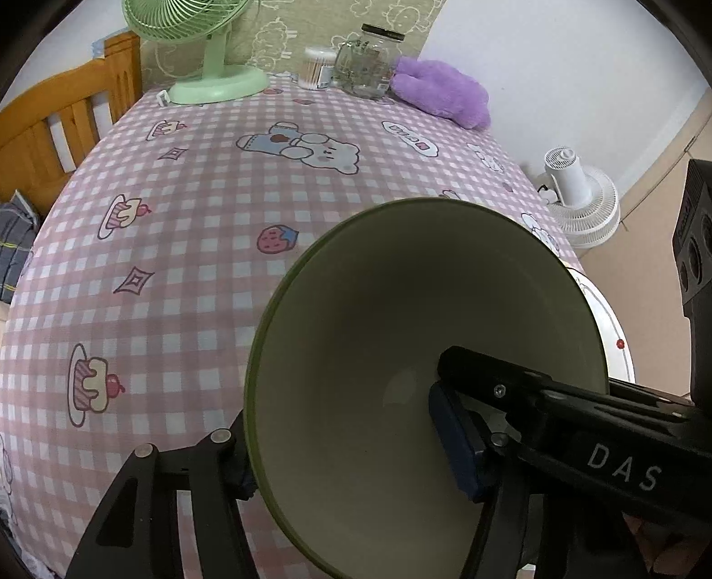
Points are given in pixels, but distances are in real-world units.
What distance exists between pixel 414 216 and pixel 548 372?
0.298 feet

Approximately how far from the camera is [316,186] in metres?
0.238

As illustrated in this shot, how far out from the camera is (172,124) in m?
0.248

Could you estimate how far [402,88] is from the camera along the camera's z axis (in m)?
0.404

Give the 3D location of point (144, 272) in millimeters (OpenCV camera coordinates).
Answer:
(-148, -15, 153)

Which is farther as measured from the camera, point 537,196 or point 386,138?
point 537,196

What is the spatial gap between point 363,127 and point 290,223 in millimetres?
218

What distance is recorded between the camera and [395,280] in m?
0.099

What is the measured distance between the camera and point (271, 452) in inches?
2.35

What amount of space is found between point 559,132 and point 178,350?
3.177 feet

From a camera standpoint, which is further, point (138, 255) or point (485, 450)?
point (138, 255)

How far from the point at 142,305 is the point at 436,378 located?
0.592ft

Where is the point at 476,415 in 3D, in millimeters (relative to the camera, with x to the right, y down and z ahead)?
(43, 45, 86)

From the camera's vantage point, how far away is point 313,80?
361mm

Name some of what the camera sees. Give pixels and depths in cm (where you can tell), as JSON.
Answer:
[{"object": "white floor fan", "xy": [578, 197], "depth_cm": 52.6}, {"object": "purple plush", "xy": [443, 90], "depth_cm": 40.3}, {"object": "green desk fan", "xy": [211, 49]}, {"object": "top bowl", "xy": [379, 320], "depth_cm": 10.3}, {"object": "cotton-swab tub", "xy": [318, 68]}, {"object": "glass jar", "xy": [370, 61]}]

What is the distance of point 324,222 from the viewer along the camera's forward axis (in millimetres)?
217

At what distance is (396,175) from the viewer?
0.282 meters

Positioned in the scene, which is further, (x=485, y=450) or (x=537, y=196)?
(x=537, y=196)
